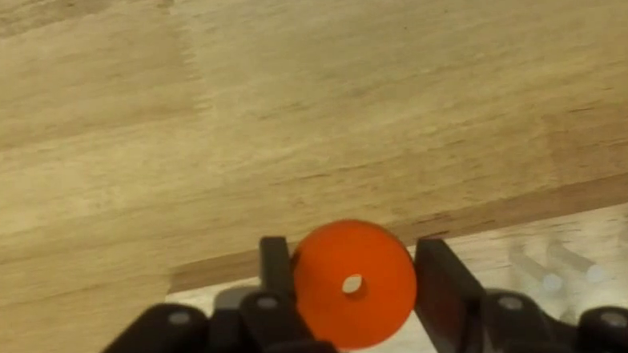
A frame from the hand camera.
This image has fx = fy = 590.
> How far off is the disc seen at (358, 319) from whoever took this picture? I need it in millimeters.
162 mm from the camera.
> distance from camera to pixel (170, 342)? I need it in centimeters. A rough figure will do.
The camera is 11 cm from pixel (170, 342).
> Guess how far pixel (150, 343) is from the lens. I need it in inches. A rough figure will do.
The camera is 4 in from pixel (150, 343).
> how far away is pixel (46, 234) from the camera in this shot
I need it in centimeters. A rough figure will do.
Depth: 25 cm.
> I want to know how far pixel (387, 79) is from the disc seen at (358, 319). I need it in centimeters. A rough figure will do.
My estimate is 11 cm.
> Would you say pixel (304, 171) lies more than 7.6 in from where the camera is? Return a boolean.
True
